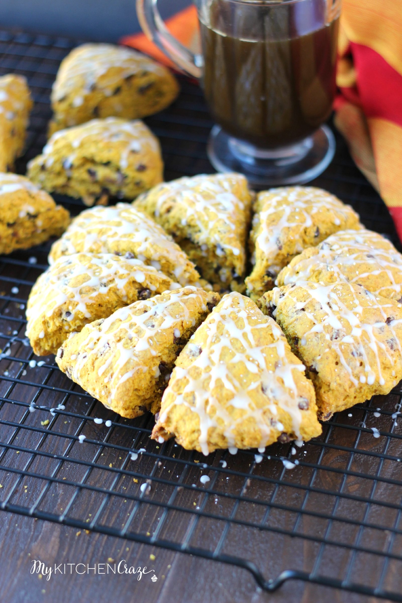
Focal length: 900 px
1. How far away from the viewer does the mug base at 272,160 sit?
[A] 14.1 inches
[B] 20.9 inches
B
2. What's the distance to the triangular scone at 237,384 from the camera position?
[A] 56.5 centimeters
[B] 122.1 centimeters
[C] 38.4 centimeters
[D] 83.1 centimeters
C
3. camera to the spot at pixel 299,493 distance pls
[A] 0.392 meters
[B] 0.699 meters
A
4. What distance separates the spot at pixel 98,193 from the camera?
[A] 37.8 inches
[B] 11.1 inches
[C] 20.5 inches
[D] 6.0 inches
C
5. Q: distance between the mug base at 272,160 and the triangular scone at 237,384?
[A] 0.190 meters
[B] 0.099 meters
A
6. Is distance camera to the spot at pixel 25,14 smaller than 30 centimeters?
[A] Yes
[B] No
B
